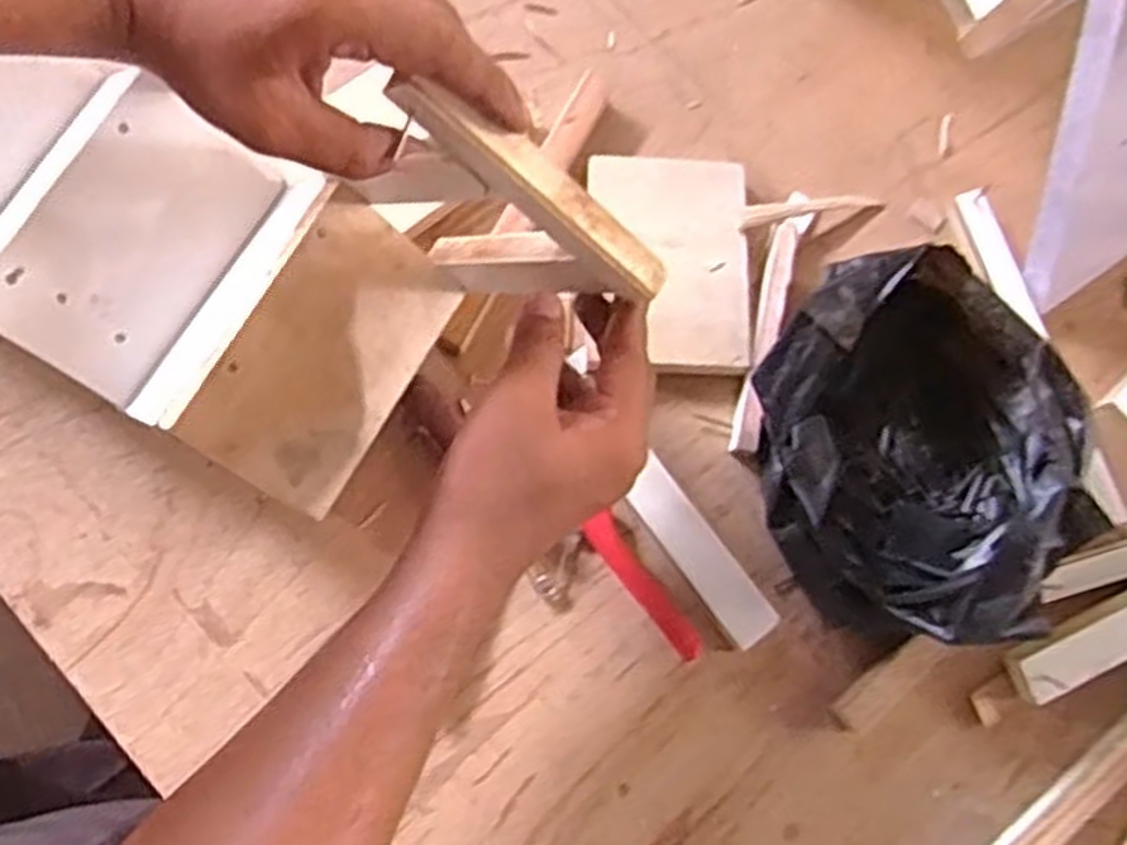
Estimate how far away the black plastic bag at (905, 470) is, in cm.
53.9
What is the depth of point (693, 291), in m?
0.589
